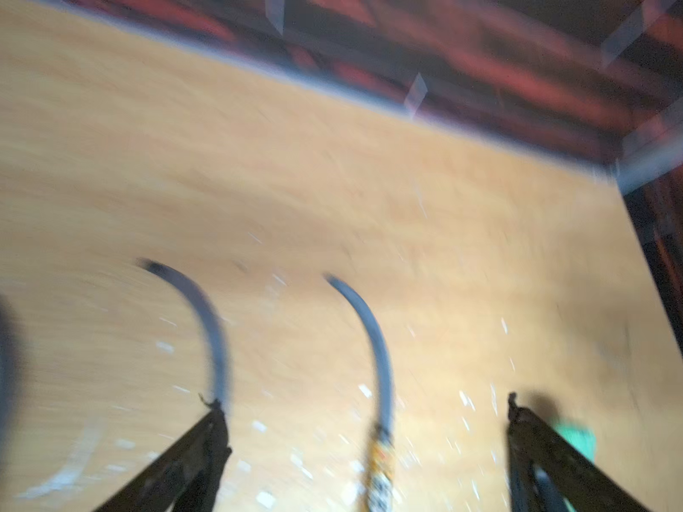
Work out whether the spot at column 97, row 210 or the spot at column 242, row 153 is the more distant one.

The spot at column 242, row 153.

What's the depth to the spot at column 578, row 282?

That's 42cm.

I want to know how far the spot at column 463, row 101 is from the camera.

Around 47cm.

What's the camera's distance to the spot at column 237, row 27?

The camera is 39cm from the spot at column 237, row 27.

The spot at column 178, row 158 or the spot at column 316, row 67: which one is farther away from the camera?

Farther: the spot at column 316, row 67

